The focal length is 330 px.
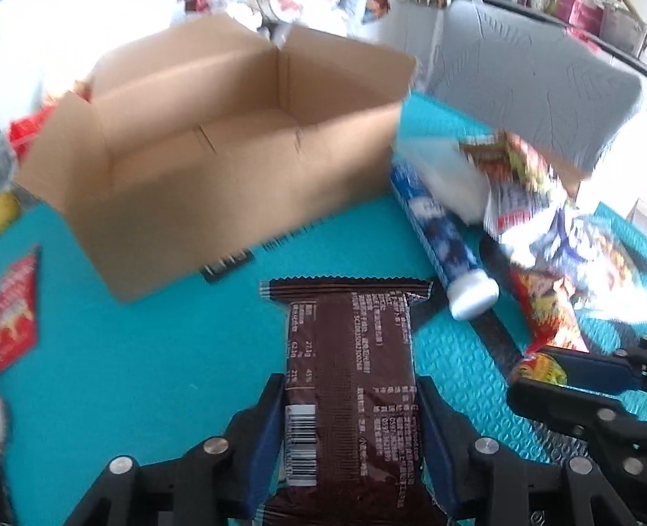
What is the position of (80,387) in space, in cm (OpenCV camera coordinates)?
(-16.0, 7.4, 15.9)

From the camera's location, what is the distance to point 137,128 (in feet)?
1.03

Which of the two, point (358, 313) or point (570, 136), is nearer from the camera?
point (358, 313)

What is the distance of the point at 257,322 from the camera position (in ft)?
0.64

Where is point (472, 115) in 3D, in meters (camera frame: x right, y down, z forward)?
(0.285, -0.298, 0.555)

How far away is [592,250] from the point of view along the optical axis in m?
0.16

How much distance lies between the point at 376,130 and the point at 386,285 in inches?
5.41

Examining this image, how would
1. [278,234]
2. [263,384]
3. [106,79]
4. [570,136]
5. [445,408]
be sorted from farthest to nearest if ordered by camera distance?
[570,136]
[106,79]
[278,234]
[263,384]
[445,408]

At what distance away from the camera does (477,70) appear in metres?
0.52

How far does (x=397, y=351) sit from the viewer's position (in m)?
0.11

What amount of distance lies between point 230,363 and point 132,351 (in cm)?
6.9

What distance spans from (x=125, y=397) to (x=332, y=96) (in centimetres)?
30.1

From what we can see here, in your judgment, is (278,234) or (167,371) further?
(278,234)

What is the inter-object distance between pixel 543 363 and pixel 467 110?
0.59 meters

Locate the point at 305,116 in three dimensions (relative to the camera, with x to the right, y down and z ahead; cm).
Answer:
(-2.2, -16.8, 35.2)

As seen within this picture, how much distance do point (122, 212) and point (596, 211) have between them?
43.7 cm

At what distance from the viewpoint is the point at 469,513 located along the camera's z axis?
2.13 inches

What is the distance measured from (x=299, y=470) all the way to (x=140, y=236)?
0.15m

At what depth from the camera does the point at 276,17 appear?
49.2cm

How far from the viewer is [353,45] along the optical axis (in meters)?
0.25

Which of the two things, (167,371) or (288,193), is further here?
(288,193)

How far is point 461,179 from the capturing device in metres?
0.20

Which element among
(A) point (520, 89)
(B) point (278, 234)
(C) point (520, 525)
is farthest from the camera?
(A) point (520, 89)
